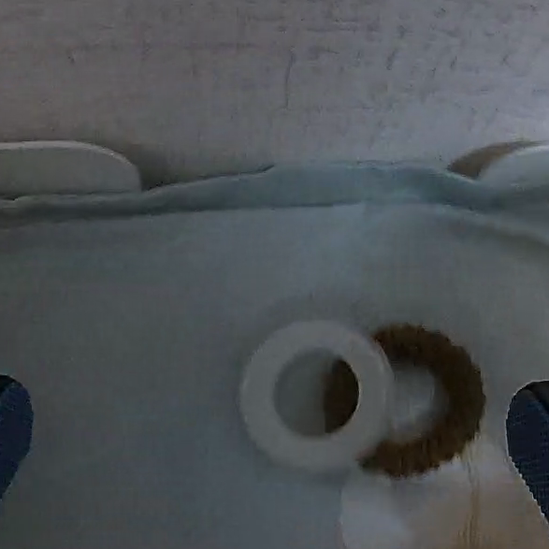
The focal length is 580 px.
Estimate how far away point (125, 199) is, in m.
0.161
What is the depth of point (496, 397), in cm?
14.9
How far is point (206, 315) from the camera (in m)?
0.150
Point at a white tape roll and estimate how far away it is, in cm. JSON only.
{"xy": [310, 452], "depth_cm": 13.9}
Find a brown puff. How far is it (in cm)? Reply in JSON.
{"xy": [419, 347], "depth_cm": 15.0}
